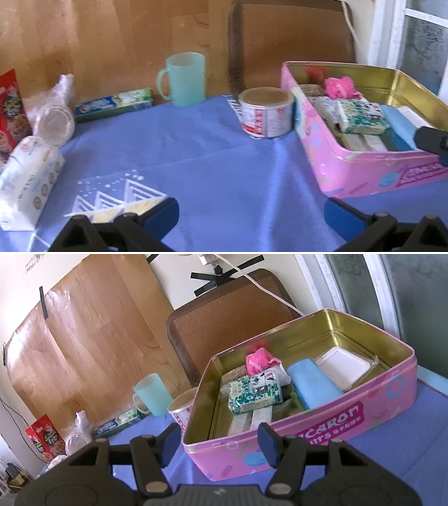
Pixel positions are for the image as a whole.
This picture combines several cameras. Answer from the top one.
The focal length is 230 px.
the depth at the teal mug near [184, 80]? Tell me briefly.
Around 429 millimetres.
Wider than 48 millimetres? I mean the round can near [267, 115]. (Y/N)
Y
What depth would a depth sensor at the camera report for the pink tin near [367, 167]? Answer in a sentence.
The pink tin near [367, 167] sits about 224 millimetres away.
